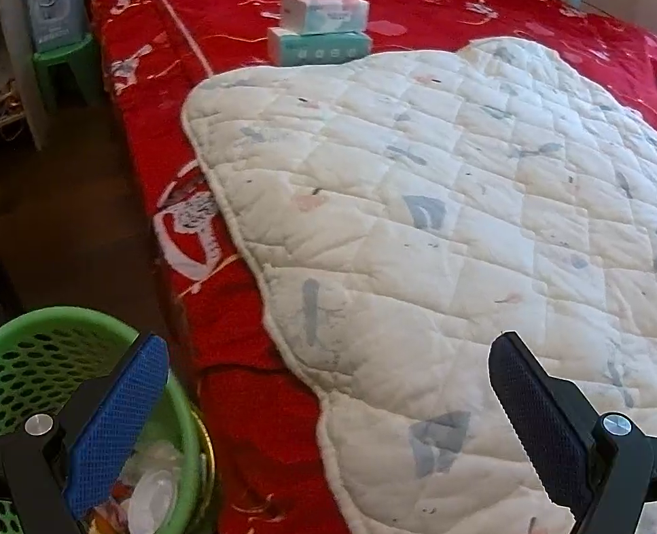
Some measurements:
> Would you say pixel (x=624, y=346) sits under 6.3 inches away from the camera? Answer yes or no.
no
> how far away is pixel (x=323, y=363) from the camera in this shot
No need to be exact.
roughly 11 inches
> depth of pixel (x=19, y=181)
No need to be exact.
roughly 45 inches
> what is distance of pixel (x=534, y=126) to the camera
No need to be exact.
roughly 20 inches
